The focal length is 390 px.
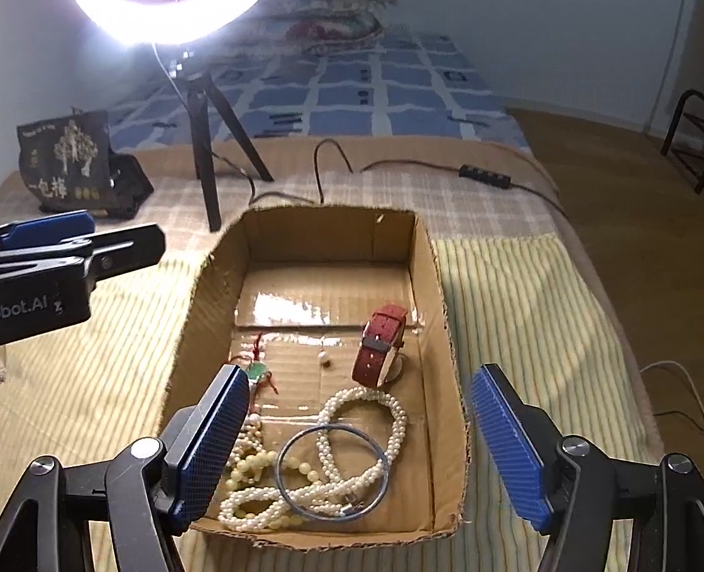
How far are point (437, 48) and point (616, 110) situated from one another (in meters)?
1.082

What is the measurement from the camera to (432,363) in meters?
0.266

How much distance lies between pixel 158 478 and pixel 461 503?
0.156 m

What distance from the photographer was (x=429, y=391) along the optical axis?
0.268 metres

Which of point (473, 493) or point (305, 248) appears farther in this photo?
point (305, 248)

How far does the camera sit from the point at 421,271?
1.040ft

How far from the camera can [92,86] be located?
747mm

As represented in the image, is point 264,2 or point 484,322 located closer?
point 484,322

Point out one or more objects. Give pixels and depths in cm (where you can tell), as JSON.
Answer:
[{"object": "blue bangle", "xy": [332, 473]}, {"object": "red watch", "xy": [381, 347], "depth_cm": 24.5}, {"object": "shallow brown cardboard box", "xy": [435, 285], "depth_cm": 27.7}]

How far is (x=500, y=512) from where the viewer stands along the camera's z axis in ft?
0.705

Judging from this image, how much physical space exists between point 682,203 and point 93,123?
5.651ft

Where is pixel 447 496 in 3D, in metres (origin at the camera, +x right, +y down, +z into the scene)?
(0.055, 0.126, 0.201)

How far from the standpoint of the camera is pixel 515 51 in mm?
1334

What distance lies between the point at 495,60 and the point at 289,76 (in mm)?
1048

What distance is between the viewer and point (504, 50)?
4.398ft

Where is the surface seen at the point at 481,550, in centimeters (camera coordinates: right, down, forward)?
(8.2, 17.3, 19.8)

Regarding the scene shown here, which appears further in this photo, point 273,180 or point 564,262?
point 273,180

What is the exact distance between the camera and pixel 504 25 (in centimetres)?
125.4
